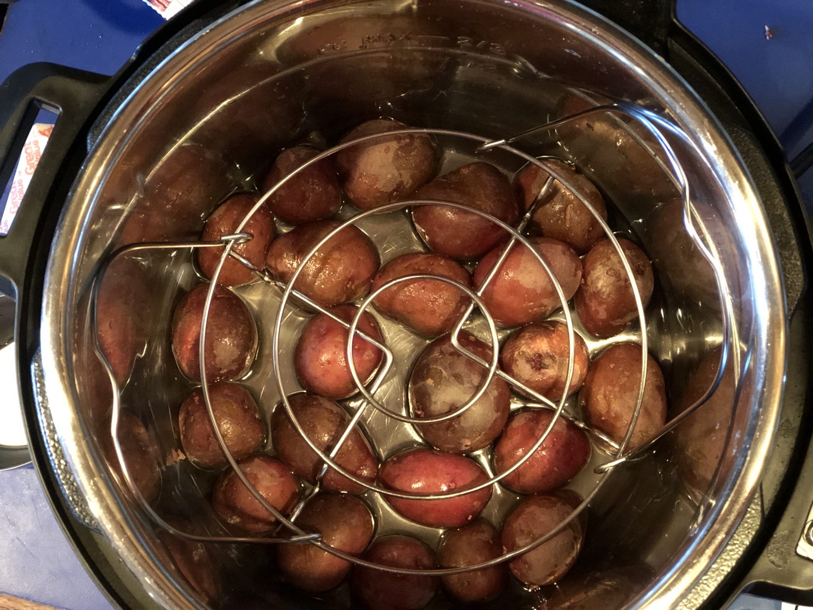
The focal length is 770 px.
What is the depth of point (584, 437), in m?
0.33
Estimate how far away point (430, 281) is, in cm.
32.7
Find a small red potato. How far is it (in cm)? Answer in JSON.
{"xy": [453, 392], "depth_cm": 31.7}
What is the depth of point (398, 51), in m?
0.31
